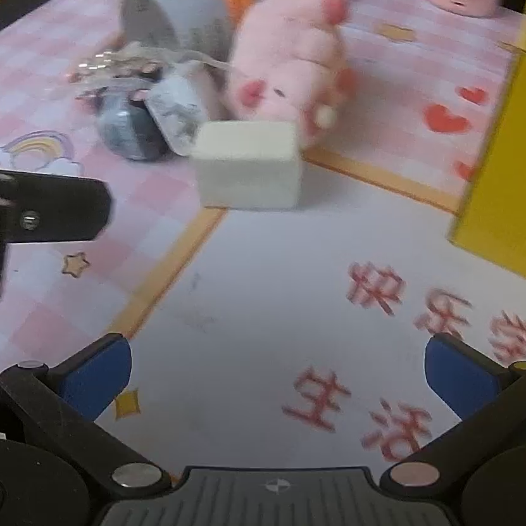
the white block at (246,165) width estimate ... 6cm.
